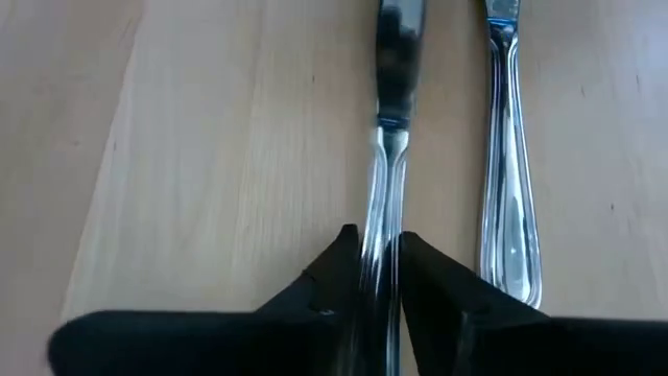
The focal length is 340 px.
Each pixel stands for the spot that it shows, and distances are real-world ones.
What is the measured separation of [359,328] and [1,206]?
0.114 m

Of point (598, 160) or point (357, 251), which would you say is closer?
point (357, 251)

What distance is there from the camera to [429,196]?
11.1 centimetres

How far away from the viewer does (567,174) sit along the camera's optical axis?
0.113 metres

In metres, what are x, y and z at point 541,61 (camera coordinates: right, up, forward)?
(0.075, 0.048, 0.123)

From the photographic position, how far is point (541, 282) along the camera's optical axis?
0.105 m

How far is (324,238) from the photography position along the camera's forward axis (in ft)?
0.352

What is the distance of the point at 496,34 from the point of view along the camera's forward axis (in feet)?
0.401

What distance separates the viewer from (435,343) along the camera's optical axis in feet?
0.229

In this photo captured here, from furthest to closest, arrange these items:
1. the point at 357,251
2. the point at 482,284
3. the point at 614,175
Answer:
the point at 614,175, the point at 357,251, the point at 482,284

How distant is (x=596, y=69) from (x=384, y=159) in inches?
3.42

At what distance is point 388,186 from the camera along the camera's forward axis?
0.112 m

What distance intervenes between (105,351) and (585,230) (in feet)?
0.422

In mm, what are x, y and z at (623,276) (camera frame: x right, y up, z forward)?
(91, -27, 107)

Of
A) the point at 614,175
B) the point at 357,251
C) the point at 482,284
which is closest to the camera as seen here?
the point at 482,284

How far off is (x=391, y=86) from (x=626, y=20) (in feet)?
0.313

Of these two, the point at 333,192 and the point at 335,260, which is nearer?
the point at 335,260

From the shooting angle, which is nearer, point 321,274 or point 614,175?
point 321,274

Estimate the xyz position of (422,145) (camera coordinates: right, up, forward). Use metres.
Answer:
(0.029, 0.016, 0.116)

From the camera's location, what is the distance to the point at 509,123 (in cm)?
11.7

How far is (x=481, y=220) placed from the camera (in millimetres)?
109

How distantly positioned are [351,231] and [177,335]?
0.074 metres

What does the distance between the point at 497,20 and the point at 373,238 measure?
0.301 feet
